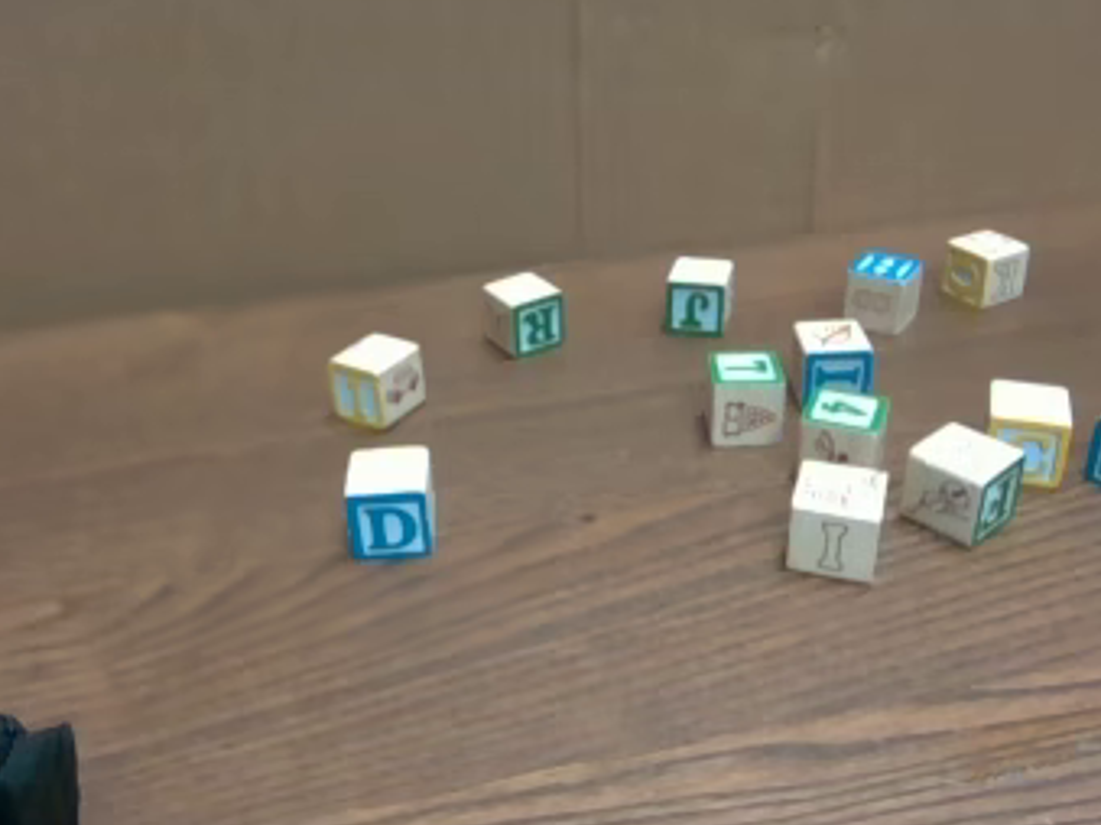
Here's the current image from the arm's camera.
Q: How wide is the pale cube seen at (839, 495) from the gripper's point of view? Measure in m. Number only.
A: 0.029
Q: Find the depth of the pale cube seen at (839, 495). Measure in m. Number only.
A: 0.369
